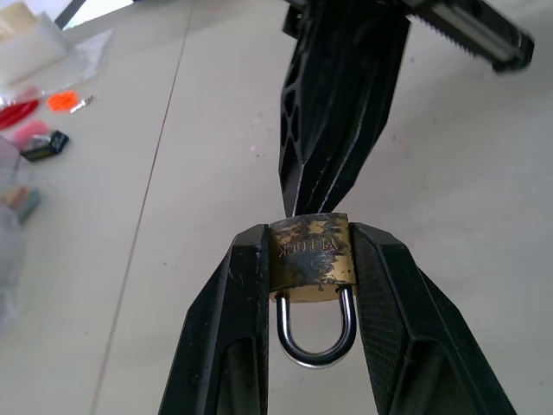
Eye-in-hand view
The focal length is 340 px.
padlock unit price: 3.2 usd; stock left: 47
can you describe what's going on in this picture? a padlock is being held between the jaws of a gripper above a pale, flat surface. another dark, angular gripper-like part reaches in from the top and touches or nearly touches the lock. some small colourful items and clear plastic are off to the left.
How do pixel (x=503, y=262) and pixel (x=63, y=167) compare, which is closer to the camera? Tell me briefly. Pixel (x=503, y=262) is in front.
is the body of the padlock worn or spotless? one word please worn
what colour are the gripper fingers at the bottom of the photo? black
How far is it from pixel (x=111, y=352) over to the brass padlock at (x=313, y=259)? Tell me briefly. ~0.188 metres
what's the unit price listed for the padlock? 3.2 usd
